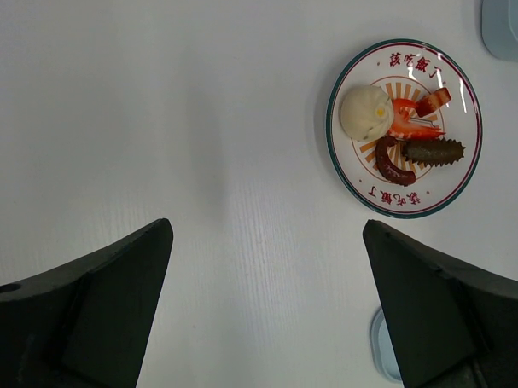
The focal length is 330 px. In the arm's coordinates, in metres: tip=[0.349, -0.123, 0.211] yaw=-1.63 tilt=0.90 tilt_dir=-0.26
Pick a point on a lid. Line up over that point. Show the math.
Lid: pixel (381, 349)
Spot straight below the gripper: (224, 207)
Offset right in the image ≈ 0.185 m
Offset up in the image ≈ -0.165 m
Image right, in the arm's axes = (cos(yaw), sin(yaw)) = (cos(-1.63), sin(-1.63)) = (-0.059, -0.998)
Image up, in the arm's axes = (-sin(yaw), cos(yaw)) = (0.998, -0.059)
Move = offset right × image right + offset up × image up = 0.185 × (-0.059, -0.998) + (-0.165) × (0.998, -0.059) = (-0.176, -0.175) m
New position = tip + move = (0.349, -0.123) + (-0.176, -0.175) = (0.173, -0.298) m
Length of the move = √((-0.176)² + (-0.175)²) = 0.248 m
Lined up before moving (within 0.02 m)? 0.248 ≥ 0.02, so no
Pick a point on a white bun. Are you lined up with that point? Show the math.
White bun: pixel (367, 112)
Spot straight below the gripper: (224, 207)
Offset right in the image ≈ 0.135 m
Offset up in the image ≈ 0.098 m
Image right, in the arm's axes = (cos(yaw), sin(yaw)) = (cos(-1.63), sin(-1.63)) = (-0.059, -0.998)
Image up, in the arm's axes = (-sin(yaw), cos(yaw)) = (0.998, -0.059)
Move = offset right × image right + offset up × image up = 0.135 × (-0.059, -0.998) + 0.098 × (0.998, -0.059) = (0.090, -0.141) m
New position = tip + move = (0.349, -0.123) + (0.090, -0.141) = (0.439, -0.264) m
Length of the move = √(0.090² + (-0.141)²) = 0.167 m
Lined up (within 0.02 m)? 0.167 ≥ 0.02, so no
